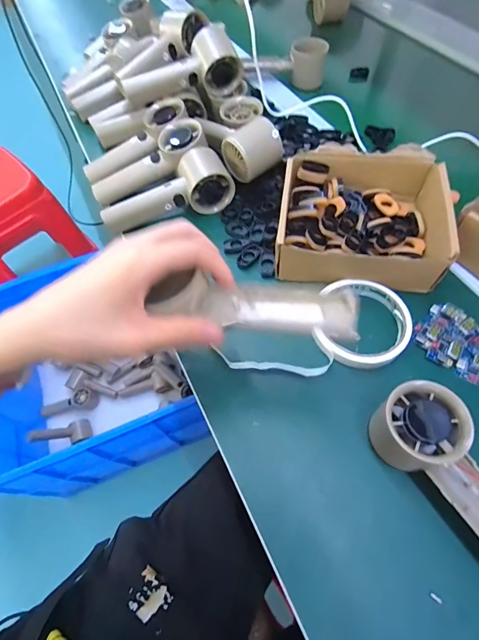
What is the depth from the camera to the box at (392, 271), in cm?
37.2
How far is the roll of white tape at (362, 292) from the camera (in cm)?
33.3
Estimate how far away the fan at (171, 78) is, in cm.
46.6
